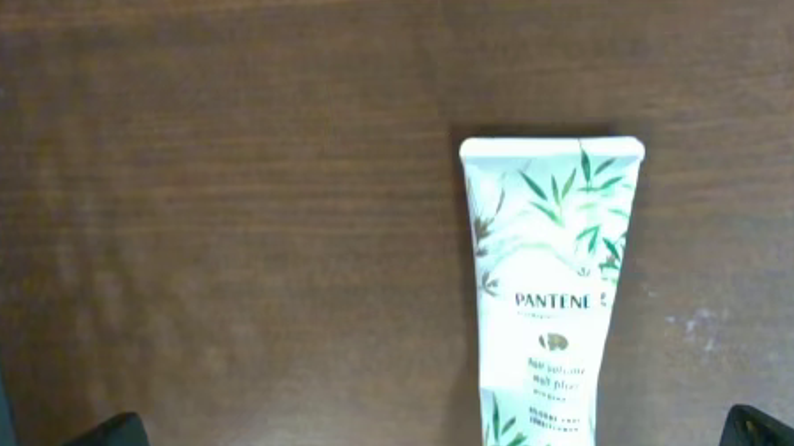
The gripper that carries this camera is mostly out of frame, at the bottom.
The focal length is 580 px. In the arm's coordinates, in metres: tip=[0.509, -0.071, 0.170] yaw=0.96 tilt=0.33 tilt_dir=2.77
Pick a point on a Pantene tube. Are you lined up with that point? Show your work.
Pantene tube: at (550, 186)
Going straight down, the gripper lands at: (467, 259)
Offset right in the image ≈ 0.034 m
Offset up in the image ≈ 0.035 m
Image right, in the arm's axes = (cos(yaw), sin(yaw)) = (cos(0.96), sin(0.96)) = (0.574, 0.819)
Image up, in the arm's axes = (-sin(yaw), cos(yaw)) = (-0.819, 0.574)
Move = offset right × image right + offset up × image up = 0.034 × (0.574, 0.819) + 0.035 × (-0.819, 0.574) = (-0.009, 0.048) m
Target = tip + move = (0.509, -0.071) + (-0.009, 0.048) = (0.500, -0.023) m
Distance to move = √((-0.009)² + 0.048²) = 0.049 m
Lined up (within 0.02 m)? 0.049 ≥ 0.02, so no
